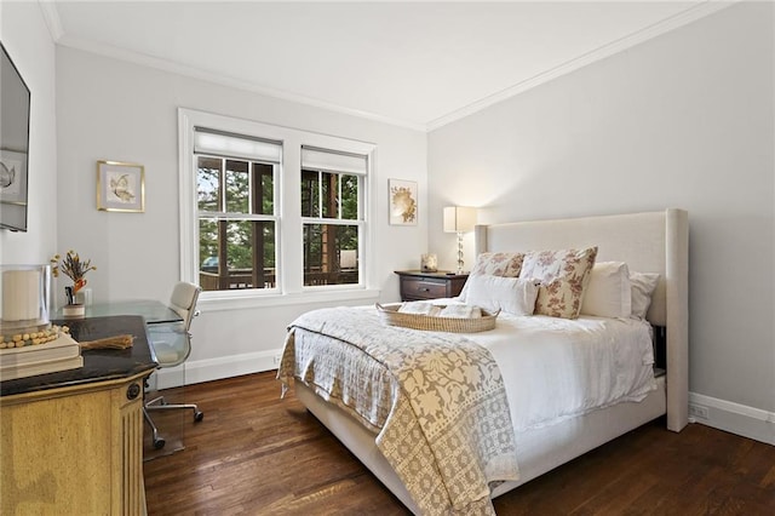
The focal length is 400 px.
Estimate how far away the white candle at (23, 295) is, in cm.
110.0
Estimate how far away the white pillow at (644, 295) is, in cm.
260.0
